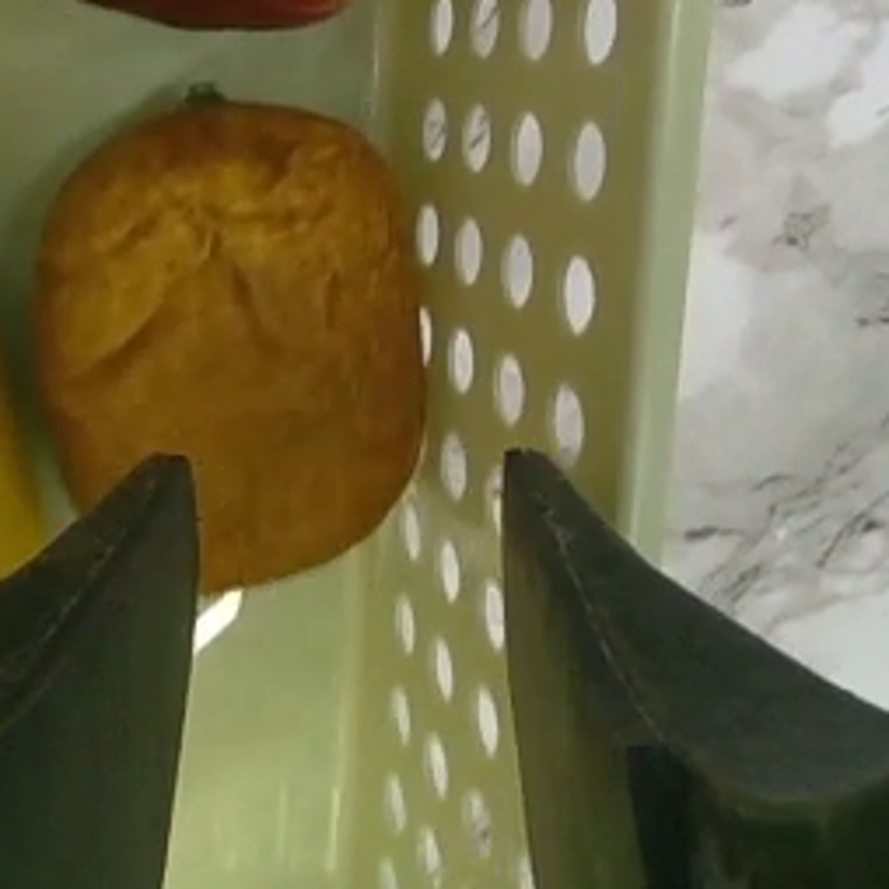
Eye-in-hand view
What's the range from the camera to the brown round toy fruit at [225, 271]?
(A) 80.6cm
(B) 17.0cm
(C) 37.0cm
(B) 17.0cm
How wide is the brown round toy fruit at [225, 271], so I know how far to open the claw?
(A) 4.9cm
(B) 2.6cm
(A) 4.9cm
